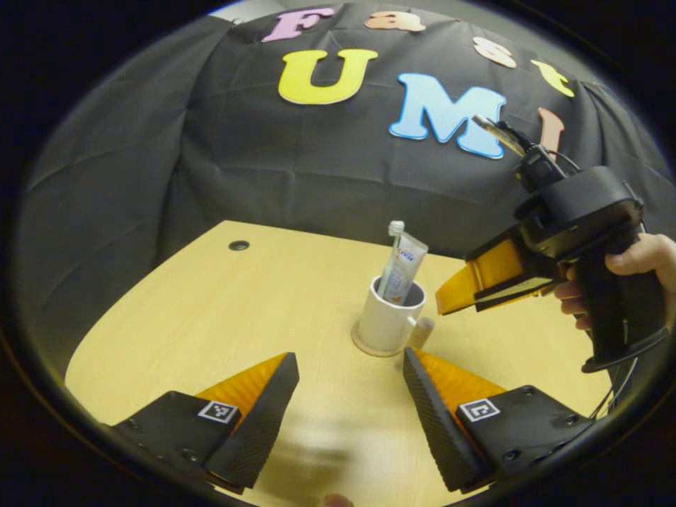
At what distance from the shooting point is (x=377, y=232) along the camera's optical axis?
2.574 feet

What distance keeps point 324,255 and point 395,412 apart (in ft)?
1.48

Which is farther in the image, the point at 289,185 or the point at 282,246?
the point at 289,185

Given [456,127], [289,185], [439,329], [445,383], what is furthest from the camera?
[289,185]

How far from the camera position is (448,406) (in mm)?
69

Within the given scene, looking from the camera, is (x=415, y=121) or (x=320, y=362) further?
(x=415, y=121)

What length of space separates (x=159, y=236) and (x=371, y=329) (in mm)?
1106

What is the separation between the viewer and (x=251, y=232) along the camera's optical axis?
2.204 feet

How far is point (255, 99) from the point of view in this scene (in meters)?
0.61

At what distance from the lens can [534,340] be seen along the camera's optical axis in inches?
13.35

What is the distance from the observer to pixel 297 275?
19.18 inches

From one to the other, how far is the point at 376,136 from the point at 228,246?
0.59 meters

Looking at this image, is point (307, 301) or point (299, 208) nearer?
point (307, 301)

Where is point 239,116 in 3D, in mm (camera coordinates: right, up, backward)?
(-389, 598, -653)

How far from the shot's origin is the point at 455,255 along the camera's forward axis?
2.519 ft

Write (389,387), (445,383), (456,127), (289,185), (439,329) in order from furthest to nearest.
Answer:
(289,185), (456,127), (439,329), (389,387), (445,383)

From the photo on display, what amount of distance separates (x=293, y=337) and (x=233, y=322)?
110mm

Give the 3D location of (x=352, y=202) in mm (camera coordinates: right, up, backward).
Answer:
(48, 199, -752)

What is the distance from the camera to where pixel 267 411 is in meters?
0.08

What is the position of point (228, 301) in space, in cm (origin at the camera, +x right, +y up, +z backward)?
(-20.8, -10.1, -38.1)

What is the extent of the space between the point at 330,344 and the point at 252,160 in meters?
0.76

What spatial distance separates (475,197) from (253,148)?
0.82 m

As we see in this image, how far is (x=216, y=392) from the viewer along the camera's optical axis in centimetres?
8.2
